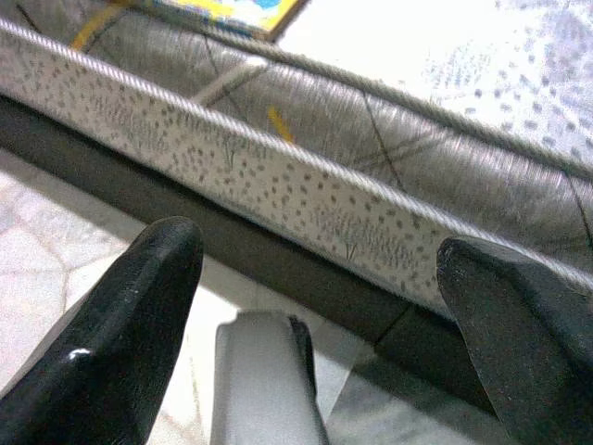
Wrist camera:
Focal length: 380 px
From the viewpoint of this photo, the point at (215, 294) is 59.5 centimeters away.
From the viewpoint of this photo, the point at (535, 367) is 6.1 centimeters away.
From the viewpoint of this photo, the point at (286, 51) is 28.8 centimeters away.
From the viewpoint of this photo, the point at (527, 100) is 27.1 centimeters away.
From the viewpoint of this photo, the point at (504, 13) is 33.6 centimeters away.
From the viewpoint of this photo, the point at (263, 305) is 58.6 centimeters away.
